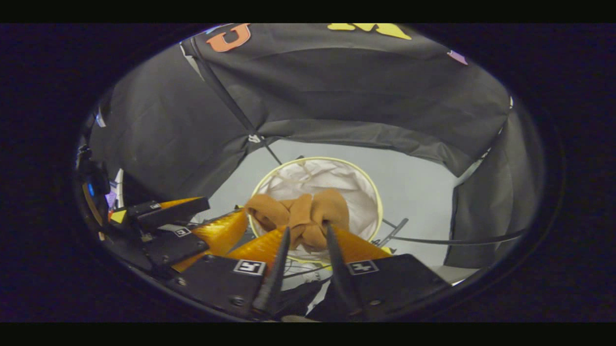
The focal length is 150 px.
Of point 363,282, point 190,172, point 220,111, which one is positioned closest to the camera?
point 363,282

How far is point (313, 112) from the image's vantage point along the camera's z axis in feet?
3.142

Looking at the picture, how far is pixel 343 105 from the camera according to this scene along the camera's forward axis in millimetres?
867

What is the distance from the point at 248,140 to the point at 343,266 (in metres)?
1.191

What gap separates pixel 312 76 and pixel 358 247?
85.4 centimetres

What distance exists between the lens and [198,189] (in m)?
1.092

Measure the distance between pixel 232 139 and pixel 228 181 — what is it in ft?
1.866

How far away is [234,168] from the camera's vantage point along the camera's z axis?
4.361 ft

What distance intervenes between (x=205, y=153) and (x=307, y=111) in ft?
2.878

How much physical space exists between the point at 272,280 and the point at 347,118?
1.106 m

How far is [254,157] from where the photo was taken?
1.348 m

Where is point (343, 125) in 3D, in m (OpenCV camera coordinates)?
(0.268, -0.412, 1.040)

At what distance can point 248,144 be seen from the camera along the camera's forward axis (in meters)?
1.138

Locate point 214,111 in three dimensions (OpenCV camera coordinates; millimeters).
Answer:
(-561, -440, 669)

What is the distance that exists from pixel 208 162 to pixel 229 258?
4.343ft

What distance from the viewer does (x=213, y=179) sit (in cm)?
122.7

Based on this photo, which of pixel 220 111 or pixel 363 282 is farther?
pixel 220 111

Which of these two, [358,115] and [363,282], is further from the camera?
[358,115]

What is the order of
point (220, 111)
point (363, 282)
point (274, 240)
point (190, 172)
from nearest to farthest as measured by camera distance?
point (363, 282) → point (274, 240) → point (220, 111) → point (190, 172)

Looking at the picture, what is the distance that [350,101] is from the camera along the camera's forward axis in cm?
81.3

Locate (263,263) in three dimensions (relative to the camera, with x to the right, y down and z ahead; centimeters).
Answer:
(-2.8, 6.2, 7.1)

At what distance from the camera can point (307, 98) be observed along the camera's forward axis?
0.816 meters

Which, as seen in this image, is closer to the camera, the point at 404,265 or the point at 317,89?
the point at 404,265
